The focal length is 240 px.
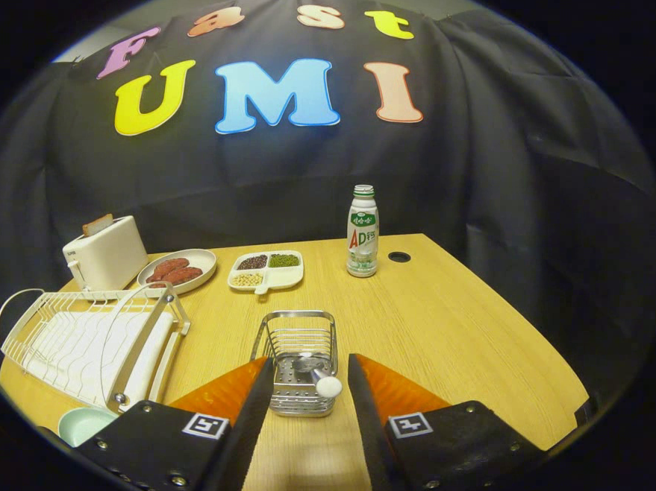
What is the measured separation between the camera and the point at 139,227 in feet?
1.964

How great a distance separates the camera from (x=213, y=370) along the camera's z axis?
10.04 inches

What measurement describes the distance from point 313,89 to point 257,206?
0.439 metres

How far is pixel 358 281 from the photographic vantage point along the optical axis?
1.602ft

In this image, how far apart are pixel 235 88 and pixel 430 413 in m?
0.812

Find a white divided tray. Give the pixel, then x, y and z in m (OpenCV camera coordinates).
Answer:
[267,270], at (-0.129, 0.061, 0.508)

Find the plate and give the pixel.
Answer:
(84, 425)

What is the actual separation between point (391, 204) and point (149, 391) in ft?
2.575

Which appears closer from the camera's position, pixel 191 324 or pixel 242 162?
pixel 191 324

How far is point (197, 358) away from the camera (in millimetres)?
275

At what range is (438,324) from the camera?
0.336m

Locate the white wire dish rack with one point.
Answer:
(86, 336)

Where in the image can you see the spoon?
(321, 379)

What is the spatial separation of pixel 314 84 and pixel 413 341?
2.507 feet

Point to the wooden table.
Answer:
[465, 336]

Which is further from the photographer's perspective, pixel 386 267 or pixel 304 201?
pixel 304 201

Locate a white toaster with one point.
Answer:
[103, 251]

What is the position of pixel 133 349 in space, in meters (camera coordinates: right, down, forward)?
(-0.208, 0.123, 0.176)

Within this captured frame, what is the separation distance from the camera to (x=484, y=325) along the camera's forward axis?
0.313 metres

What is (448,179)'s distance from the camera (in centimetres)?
75.2

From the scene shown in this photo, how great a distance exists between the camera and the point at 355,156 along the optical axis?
2.199ft

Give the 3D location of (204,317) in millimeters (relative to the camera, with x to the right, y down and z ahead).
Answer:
(-218, 142, 374)

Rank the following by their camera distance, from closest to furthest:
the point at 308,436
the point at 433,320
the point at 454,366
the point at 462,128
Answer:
the point at 308,436 < the point at 454,366 < the point at 433,320 < the point at 462,128
